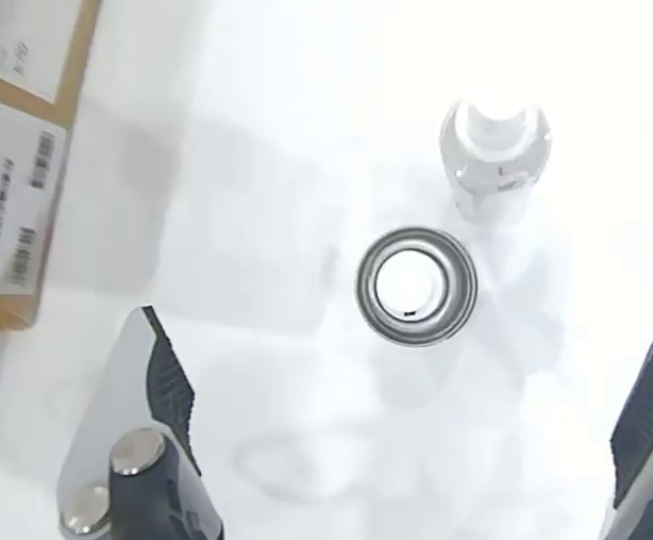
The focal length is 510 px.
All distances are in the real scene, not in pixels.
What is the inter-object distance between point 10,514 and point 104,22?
0.992ft

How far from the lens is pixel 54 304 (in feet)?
1.126

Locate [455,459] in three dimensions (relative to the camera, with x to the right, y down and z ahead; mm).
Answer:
(66, 103, 267)

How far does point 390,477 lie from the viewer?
0.278m

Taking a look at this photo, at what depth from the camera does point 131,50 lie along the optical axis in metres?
0.328

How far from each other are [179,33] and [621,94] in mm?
254

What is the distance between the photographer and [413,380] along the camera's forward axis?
0.900 feet

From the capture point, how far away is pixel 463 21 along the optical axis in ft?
0.874

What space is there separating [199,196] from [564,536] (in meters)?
0.270

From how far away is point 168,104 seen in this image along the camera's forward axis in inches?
12.61

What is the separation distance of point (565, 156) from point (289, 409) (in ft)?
0.663

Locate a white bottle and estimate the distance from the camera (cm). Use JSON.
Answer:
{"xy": [495, 146], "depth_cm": 15.0}

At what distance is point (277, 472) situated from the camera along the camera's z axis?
11.75 inches

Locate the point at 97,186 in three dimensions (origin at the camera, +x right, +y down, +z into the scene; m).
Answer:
(-0.134, -0.047, 0.335)

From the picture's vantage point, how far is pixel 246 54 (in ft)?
1.001

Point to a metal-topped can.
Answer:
(415, 285)

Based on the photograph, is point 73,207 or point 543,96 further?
point 73,207
